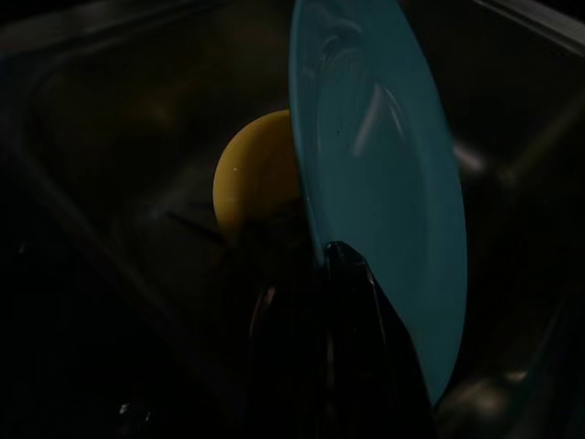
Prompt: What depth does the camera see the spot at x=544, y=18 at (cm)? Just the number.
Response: 41.3

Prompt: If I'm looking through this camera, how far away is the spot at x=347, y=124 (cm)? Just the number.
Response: 16.3

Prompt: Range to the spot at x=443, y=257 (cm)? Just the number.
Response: 21.4

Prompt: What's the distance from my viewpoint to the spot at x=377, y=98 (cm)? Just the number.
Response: 19.1

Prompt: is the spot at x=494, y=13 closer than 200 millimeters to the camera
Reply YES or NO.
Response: NO.

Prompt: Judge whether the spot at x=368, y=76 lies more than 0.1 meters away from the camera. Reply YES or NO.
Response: YES.

